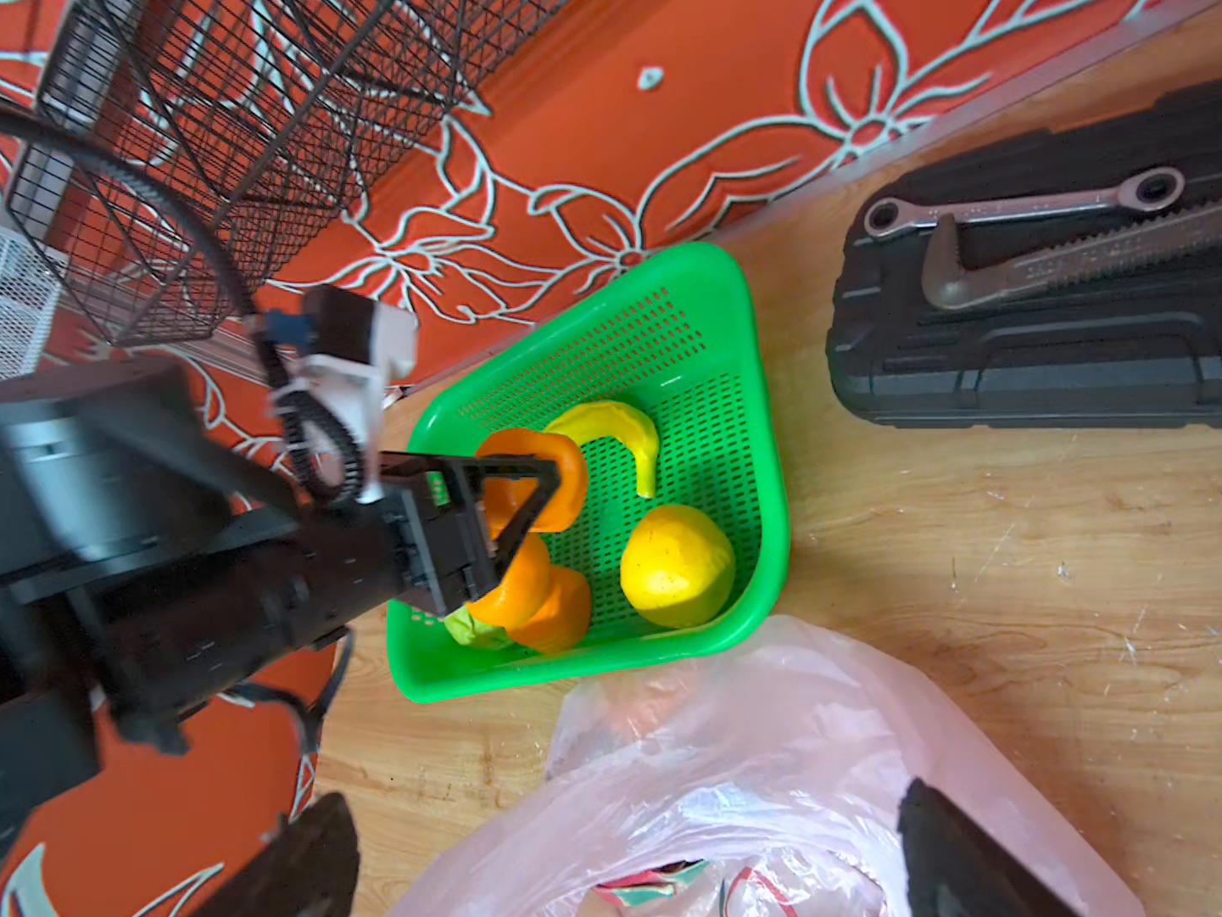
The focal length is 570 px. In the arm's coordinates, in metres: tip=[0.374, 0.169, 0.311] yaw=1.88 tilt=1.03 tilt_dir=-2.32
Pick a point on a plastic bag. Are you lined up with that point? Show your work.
Plastic bag: at (759, 751)
Where the gripper would land if lowered vertically: (935, 763)
Error right in the picture ~ -0.059 m
Error up in the picture ~ 0.005 m
Picture right, in the arm's axes = (cos(yaw), sin(yaw)) = (cos(1.88), sin(1.88)) = (-0.304, 0.953)
Picture up, in the arm's axes = (-sin(yaw), cos(yaw)) = (-0.953, -0.304)
Move = error right * picture right + error up * picture up = -0.059 * (-0.304, 0.953) + 0.005 * (-0.953, -0.304) = (0.013, -0.058) m
Target = tip + move = (0.374, 0.169) + (0.013, -0.058) = (0.387, 0.111) m
Length of the move = sqrt(0.013**2 + (-0.058)**2) = 0.059 m
Lined up (within 0.02 m)? 0.059 >= 0.02, so no
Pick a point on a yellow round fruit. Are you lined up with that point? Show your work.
Yellow round fruit: at (679, 553)
Where the gripper would land if lowered vertically: (935, 763)
Error right in the picture ~ -0.128 m
Error up in the picture ~ 0.111 m
Picture right, in the arm's axes = (cos(yaw), sin(yaw)) = (cos(1.88), sin(1.88)) = (-0.304, 0.953)
Picture up, in the arm's axes = (-sin(yaw), cos(yaw)) = (-0.953, -0.304)
Move = error right * picture right + error up * picture up = -0.128 * (-0.304, 0.953) + 0.111 * (-0.953, -0.304) = (-0.067, -0.156) m
Target = tip + move = (0.374, 0.169) + (-0.067, -0.156) = (0.307, 0.013) m
Length of the move = sqrt((-0.067)**2 + (-0.156)**2) = 0.170 m
Lined up (within 0.02 m)? 0.170 >= 0.02, so no
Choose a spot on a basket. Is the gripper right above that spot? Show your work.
Basket: at (651, 344)
Where the gripper would land if lowered vertically: (935, 763)
Error right in the picture ~ -0.164 m
Error up in the picture ~ 0.289 m
Picture right, in the arm's axes = (cos(yaw), sin(yaw)) = (cos(1.88), sin(1.88)) = (-0.304, 0.953)
Picture up, in the arm's axes = (-sin(yaw), cos(yaw)) = (-0.953, -0.304)
Move = error right * picture right + error up * picture up = -0.164 * (-0.304, 0.953) + 0.289 * (-0.953, -0.304) = (-0.226, -0.244) m
Target = tip + move = (0.374, 0.169) + (-0.226, -0.244) = (0.148, -0.075) m
Length of the move = sqrt((-0.226)**2 + (-0.244)**2) = 0.333 m
Lined up (within 0.02 m)? 0.333 >= 0.02, so no
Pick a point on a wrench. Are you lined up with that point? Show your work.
Wrench: at (1149, 192)
Where the gripper would land if lowered vertically: (935, 763)
Error right in the picture ~ 0.131 m
Error up in the picture ~ 0.226 m
Picture right, in the arm's axes = (cos(yaw), sin(yaw)) = (cos(1.88), sin(1.88)) = (-0.304, 0.953)
Picture up, in the arm's axes = (-sin(yaw), cos(yaw)) = (-0.953, -0.304)
Move = error right * picture right + error up * picture up = 0.131 * (-0.304, 0.953) + 0.226 * (-0.953, -0.304) = (-0.255, 0.056) m
Target = tip + move = (0.374, 0.169) + (-0.255, 0.056) = (0.119, 0.225) m
Length of the move = sqrt((-0.255)**2 + 0.056**2) = 0.261 m
Lined up (within 0.02 m)? 0.261 >= 0.02, so no
